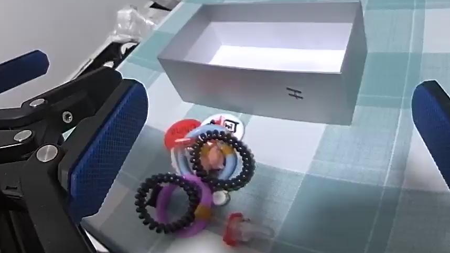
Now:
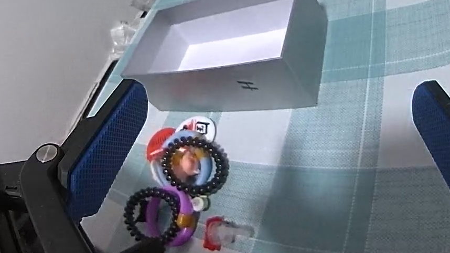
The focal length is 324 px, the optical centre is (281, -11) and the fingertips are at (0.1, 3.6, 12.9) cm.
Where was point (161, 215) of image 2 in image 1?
[172, 203]
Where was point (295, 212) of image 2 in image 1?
[317, 218]
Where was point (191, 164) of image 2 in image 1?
[218, 158]
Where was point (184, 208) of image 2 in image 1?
[204, 199]
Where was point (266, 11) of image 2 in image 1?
[312, 30]
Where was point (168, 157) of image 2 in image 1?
[199, 146]
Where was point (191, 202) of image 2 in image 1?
[211, 195]
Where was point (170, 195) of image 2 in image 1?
[190, 185]
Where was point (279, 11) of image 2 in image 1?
[326, 32]
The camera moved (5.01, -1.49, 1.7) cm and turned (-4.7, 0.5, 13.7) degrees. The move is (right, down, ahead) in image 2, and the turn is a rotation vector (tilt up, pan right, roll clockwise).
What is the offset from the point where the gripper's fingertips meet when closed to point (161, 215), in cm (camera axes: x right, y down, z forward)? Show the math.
In image 1: (172, 203)
Lens distortion: too large to triangulate
Depth ≈ 20.9 cm
Right of the camera ≈ -10.1 cm
Down from the camera ≈ 18.9 cm
From the fingertips = (right, down, depth) − fingertips = (-10.1, 18.9, 20.9) − (0.1, 3.6, 12.9) = (-10.2, 15.3, 8.0) cm
Between the fingers? no
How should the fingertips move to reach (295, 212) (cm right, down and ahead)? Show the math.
In image 1: (317, 218)
Lens distortion: too large to triangulate
Depth ≈ 17.7 cm
Right of the camera ≈ 0.9 cm
Down from the camera ≈ 14.7 cm
From the fingertips = (right, down, depth) − fingertips = (0.9, 14.7, 17.7) − (0.1, 3.6, 12.9) = (0.8, 11.1, 4.8) cm
Between the fingers? no
